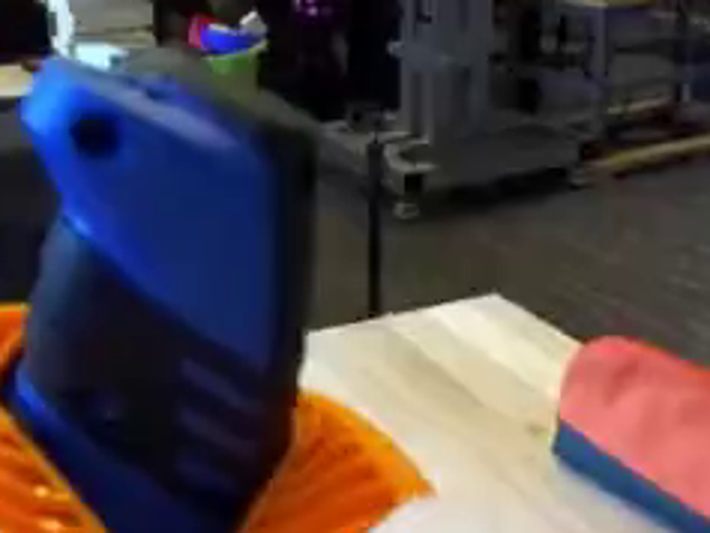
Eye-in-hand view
I'd like to know which is nearer the camera: the point at (x=582, y=306) or the point at (x=669, y=190).
[A] the point at (x=669, y=190)
[B] the point at (x=582, y=306)
B

I'd like to know which is nearer the camera: the point at (x=582, y=31) or the point at (x=657, y=501).
[A] the point at (x=582, y=31)
[B] the point at (x=657, y=501)
B

Checking: how far is the point at (x=390, y=22) from my camera right now?
[A] 9.00 m
[B] 4.77 m
[C] 16.96 m
[D] 2.53 m
B

At what distance from the camera does the point at (x=501, y=115) appear?
[A] 1.19 m
[B] 4.80 m
[C] 2.39 m
B

